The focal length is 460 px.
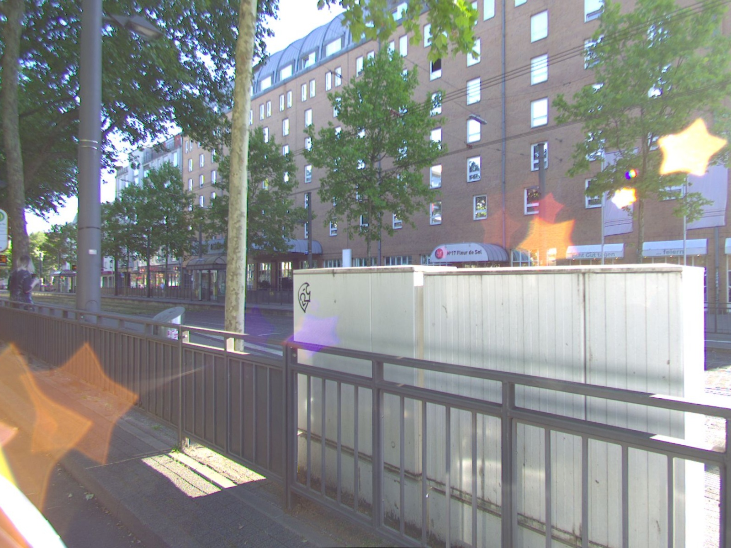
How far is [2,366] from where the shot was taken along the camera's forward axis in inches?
301

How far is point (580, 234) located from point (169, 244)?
32272 millimetres

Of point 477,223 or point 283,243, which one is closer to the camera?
point 283,243

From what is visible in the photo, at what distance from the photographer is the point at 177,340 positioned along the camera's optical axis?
5.62m

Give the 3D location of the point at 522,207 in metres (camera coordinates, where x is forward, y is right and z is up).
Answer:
(29.89, 10.36, 4.28)

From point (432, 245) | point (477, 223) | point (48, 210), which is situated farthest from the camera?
point (48, 210)

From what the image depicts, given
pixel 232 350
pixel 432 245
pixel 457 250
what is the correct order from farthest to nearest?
pixel 432 245, pixel 457 250, pixel 232 350

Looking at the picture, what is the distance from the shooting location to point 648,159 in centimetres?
1356

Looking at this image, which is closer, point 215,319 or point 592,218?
point 215,319

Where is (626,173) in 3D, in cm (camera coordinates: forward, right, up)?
(1234, 715, 267)

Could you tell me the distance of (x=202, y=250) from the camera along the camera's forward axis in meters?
41.2

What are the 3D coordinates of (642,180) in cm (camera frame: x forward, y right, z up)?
(1394, 856, 282)

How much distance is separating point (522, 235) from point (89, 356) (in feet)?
91.7

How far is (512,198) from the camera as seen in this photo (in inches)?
1196

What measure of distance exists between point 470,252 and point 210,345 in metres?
21.9

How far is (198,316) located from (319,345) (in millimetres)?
14074

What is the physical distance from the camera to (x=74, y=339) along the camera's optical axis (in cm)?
581

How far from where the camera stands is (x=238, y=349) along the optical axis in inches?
387

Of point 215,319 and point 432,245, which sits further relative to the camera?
point 432,245

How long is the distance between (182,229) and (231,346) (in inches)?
1259

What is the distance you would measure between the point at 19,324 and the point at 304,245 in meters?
17.2

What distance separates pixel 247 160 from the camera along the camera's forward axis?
435cm

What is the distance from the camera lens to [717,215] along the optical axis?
18764 mm
